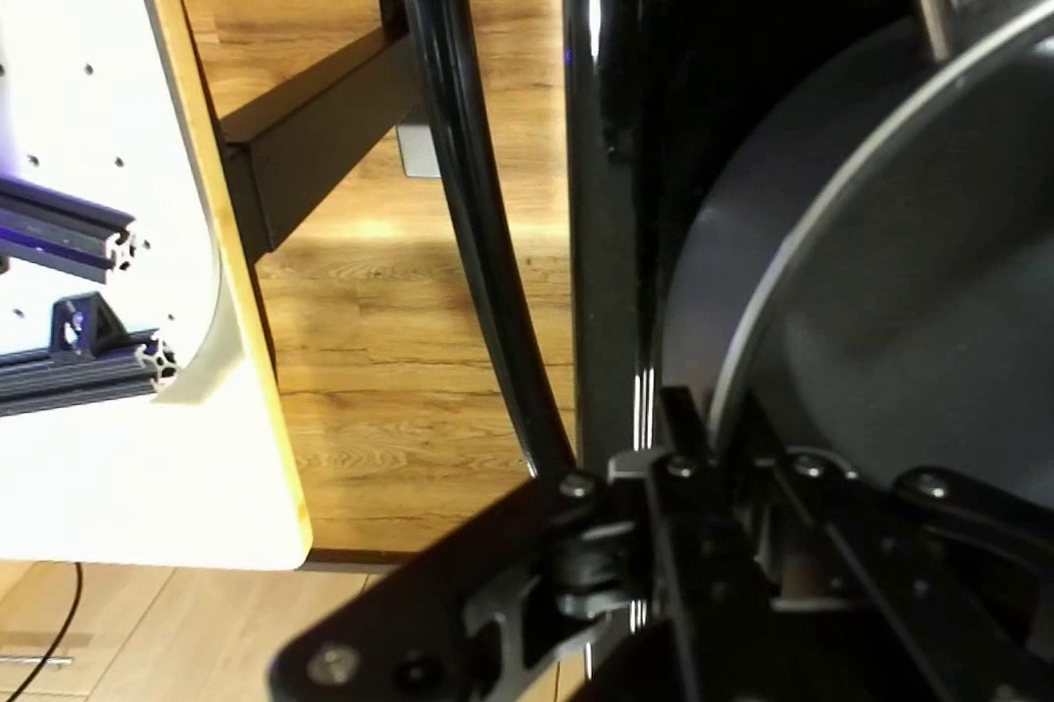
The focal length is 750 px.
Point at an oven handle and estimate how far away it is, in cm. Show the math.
Location: (484, 214)
Edges: (458, 246), (510, 234)
Apparent size = sqrt((510 - 458)^2 + (246 - 234)^2) = 53 px
Physical size: about 2.3 cm
Depth = focal length * physical size / apparent size = 750 * 2.3 / 53 = 32.5 cm
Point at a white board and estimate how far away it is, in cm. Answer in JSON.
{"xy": [122, 481], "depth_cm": 45.5}
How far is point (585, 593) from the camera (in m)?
0.121
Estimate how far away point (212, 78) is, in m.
1.102
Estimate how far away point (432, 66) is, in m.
0.284
